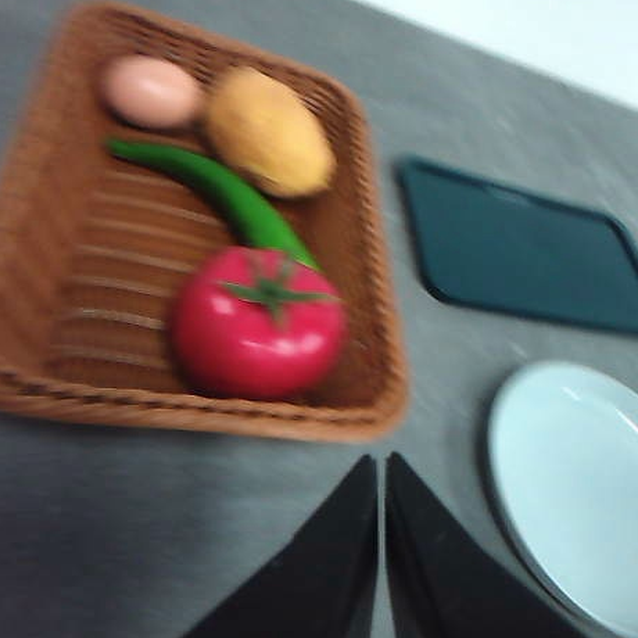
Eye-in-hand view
Someone faces the lens and wants the egg seen at (151, 92). Starting from the tomato seen at (258, 326), which way should they reach, their left or right? Answer: right
Which way in the image should the green pepper seen at (262, 226) be dragged so it ends up nearer the egg seen at (151, 92), right or left? Answer: left
From the camera's view, to sweep the tomato seen at (258, 326) away from the gripper, do you sweep to the left? Answer: yes
